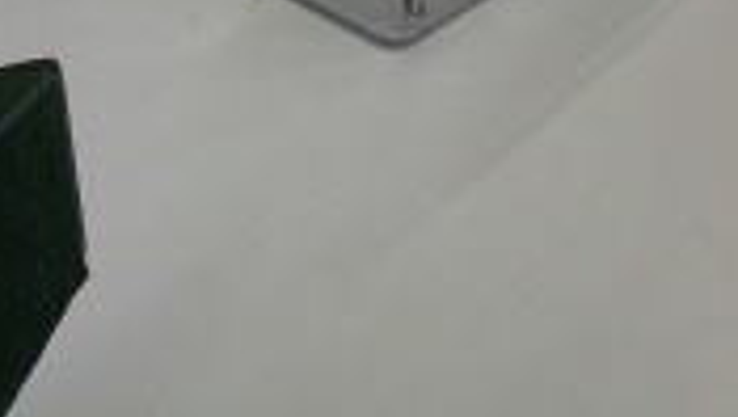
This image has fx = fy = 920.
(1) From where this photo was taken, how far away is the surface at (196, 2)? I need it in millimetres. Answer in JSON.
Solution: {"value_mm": 273}
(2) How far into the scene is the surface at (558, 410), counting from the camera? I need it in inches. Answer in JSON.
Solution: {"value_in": 6.9}
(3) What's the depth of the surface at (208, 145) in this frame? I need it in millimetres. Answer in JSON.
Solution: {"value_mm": 226}
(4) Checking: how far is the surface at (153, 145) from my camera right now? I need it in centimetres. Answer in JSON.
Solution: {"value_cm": 22.5}
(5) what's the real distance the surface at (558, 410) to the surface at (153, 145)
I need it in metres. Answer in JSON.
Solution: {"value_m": 0.114}
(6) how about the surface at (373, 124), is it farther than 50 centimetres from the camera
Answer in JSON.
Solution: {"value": false}
